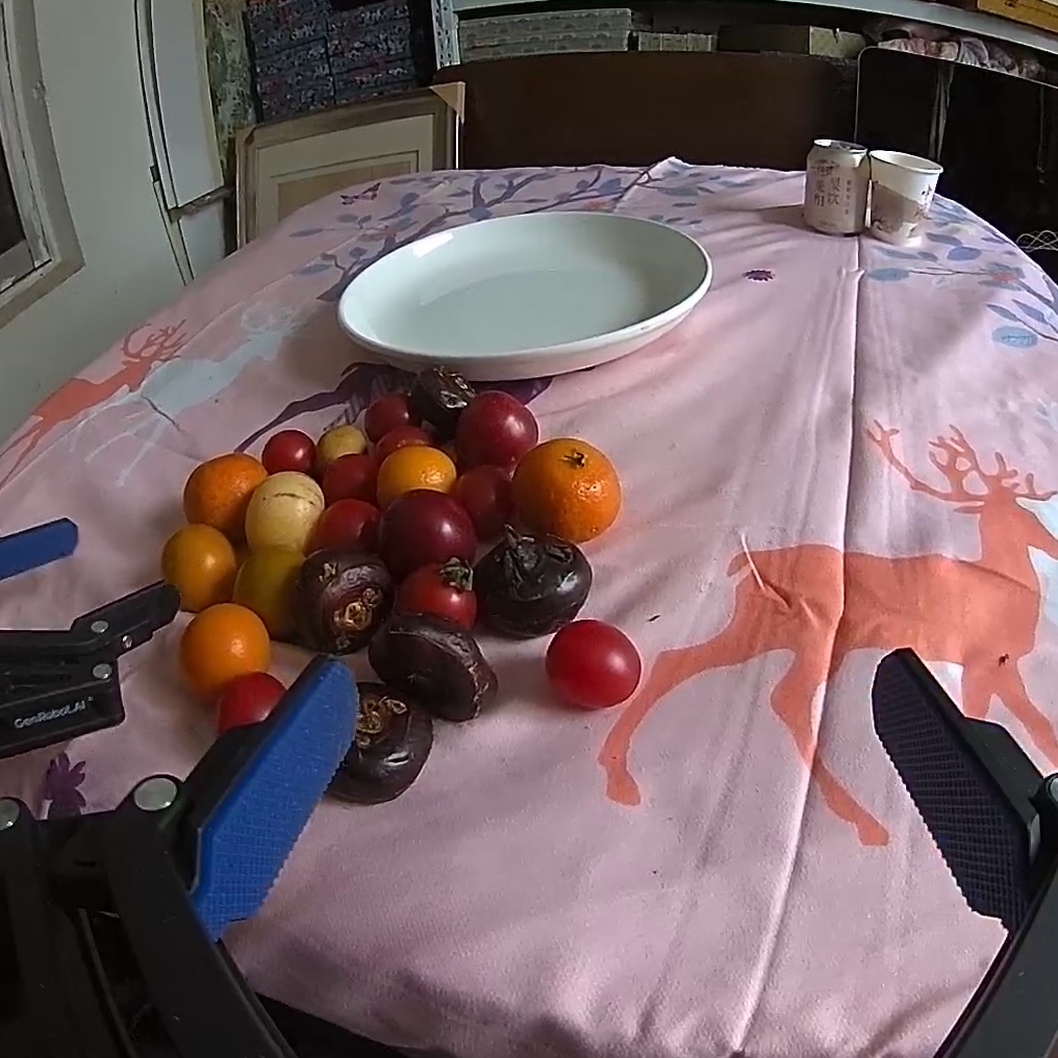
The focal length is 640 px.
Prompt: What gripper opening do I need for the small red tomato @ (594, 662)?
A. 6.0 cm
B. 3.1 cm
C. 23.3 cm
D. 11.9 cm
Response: B. 3.1 cm

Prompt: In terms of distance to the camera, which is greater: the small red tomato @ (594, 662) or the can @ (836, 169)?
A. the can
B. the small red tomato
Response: A. the can

